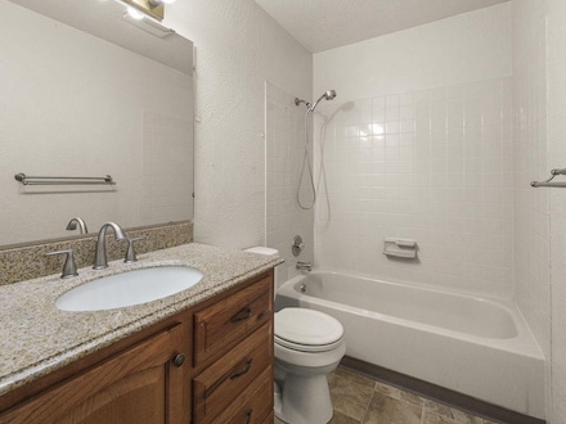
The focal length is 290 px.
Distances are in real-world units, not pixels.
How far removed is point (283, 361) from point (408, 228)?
1368mm

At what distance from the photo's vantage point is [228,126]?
1586 millimetres

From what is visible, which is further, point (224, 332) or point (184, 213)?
point (184, 213)

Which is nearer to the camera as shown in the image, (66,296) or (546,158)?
(66,296)

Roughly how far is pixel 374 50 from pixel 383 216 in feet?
4.38

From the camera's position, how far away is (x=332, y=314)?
6.08 feet

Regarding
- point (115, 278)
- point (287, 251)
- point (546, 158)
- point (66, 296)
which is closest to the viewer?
point (66, 296)

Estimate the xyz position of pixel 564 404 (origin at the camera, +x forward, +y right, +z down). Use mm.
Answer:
(1208, 1077, 726)

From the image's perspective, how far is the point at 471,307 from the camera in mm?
2024

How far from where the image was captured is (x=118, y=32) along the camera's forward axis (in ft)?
3.51

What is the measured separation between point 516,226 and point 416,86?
1156 mm

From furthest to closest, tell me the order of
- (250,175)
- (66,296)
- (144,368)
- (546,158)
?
(250,175), (546,158), (66,296), (144,368)

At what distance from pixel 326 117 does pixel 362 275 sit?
138 cm

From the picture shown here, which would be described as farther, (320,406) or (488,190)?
(488,190)

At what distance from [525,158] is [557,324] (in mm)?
867

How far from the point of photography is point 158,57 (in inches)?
47.8

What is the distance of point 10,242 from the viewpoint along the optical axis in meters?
0.85

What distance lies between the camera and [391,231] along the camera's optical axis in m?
2.29

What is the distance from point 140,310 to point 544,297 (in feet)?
5.49

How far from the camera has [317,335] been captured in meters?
1.51

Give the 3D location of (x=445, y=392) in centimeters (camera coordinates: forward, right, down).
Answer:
(162, 85, 93)

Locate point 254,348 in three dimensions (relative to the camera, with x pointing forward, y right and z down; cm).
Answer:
(106, -10, 48)

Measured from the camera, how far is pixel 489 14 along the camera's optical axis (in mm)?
1828
